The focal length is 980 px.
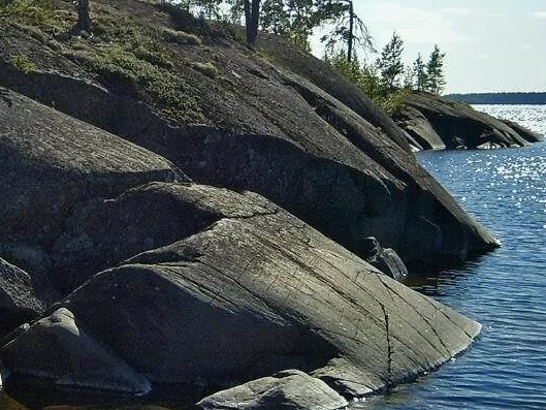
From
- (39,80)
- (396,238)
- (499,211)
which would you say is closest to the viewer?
(39,80)

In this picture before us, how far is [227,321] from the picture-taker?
18413 millimetres

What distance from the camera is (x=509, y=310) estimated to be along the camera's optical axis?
1061 inches

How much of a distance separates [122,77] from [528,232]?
71.9 ft

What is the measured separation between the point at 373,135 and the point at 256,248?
49.7ft

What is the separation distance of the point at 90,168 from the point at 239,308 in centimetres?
571

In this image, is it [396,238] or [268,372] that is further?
[396,238]

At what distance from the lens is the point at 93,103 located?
2626cm

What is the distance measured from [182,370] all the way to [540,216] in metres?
33.8

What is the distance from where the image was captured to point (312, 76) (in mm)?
40689

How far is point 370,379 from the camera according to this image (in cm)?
1879

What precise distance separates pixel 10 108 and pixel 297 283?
27.8 ft

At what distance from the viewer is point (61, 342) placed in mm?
17681

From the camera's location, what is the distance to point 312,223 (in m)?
28.6

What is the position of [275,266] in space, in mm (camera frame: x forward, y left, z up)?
(20024, -21, -1240)

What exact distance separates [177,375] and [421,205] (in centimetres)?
1715

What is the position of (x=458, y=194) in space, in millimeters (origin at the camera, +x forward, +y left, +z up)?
(57532, -10470, 656)

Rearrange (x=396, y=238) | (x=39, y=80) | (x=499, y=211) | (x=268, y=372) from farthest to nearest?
1. (x=499, y=211)
2. (x=396, y=238)
3. (x=39, y=80)
4. (x=268, y=372)

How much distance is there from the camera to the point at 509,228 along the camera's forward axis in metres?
43.7

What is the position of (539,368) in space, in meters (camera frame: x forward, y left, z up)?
(21.11, -5.38, -3.30)

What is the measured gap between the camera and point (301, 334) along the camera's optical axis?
18809 millimetres

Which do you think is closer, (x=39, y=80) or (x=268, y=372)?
(x=268, y=372)

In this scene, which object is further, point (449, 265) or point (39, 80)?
point (449, 265)
